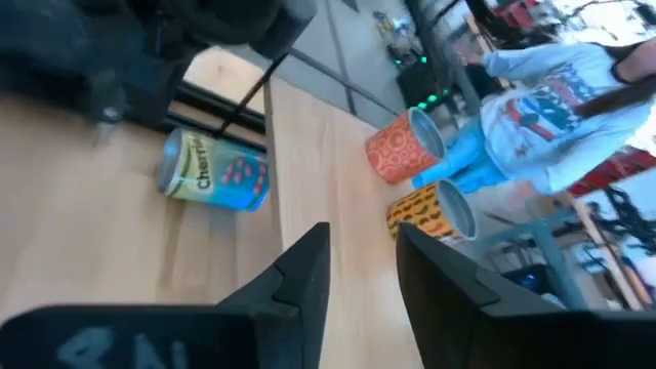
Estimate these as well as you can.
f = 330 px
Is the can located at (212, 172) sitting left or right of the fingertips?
Left
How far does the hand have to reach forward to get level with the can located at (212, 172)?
Approx. 20.9 cm
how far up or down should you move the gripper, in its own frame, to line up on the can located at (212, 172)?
Down by 4.9 cm
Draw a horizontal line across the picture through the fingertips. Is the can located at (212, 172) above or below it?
Above
